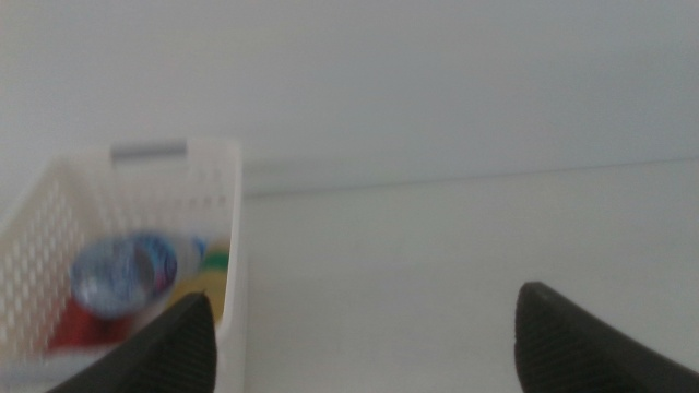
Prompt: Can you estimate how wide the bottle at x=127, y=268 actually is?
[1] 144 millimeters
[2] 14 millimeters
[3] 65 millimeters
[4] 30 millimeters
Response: 3

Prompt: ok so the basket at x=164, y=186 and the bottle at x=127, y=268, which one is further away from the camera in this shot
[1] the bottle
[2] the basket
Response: 2

